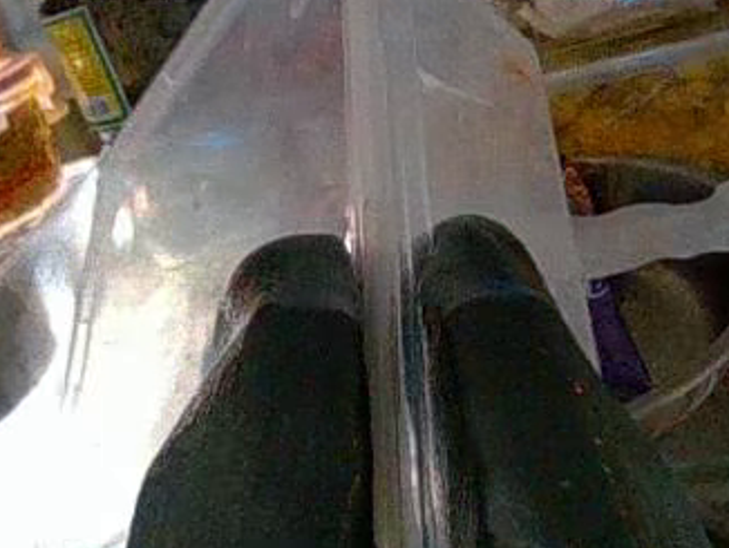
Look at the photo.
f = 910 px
(1) what is distance between point (x=472, y=390) and point (x=358, y=289)
Options: 0.02 m | 0.08 m | 0.04 m
Solution: 0.02 m
(2) Give me the range from the camera to point (x=727, y=34).
Options: 0.17 m | 0.28 m
Solution: 0.28 m
(3) What distance is point (x=593, y=166) from the camera at?
Options: 0.21 m | 0.44 m | 0.30 m | 0.14 m
Solution: 0.30 m
